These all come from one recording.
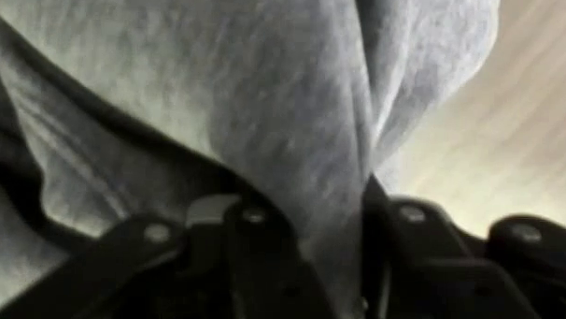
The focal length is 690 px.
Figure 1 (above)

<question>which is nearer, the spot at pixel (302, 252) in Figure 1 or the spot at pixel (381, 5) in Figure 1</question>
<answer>The spot at pixel (302, 252) in Figure 1.</answer>
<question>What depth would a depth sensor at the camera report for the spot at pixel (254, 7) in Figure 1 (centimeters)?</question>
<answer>13.0 cm.</answer>
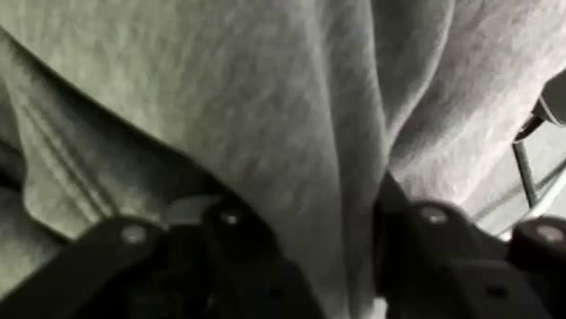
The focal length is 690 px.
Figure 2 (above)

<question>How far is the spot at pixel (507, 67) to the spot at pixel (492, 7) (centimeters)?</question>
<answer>1.4 cm.</answer>
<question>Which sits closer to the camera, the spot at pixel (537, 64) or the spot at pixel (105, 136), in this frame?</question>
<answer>The spot at pixel (105, 136).</answer>
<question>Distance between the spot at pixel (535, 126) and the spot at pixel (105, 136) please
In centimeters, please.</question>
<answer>52.1 cm.</answer>
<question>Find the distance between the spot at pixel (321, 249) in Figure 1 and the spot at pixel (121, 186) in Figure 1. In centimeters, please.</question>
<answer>4.4 cm.</answer>
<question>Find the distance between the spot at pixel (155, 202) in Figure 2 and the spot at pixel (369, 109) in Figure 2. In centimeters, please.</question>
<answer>4.6 cm.</answer>
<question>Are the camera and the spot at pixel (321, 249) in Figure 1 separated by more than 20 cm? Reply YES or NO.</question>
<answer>NO.</answer>
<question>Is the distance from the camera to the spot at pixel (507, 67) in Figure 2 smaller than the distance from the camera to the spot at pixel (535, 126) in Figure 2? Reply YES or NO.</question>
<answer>YES.</answer>
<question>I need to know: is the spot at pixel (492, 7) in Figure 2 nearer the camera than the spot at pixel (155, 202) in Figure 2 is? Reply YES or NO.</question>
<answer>NO.</answer>
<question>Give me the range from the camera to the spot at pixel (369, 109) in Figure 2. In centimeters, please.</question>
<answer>13.8 cm.</answer>
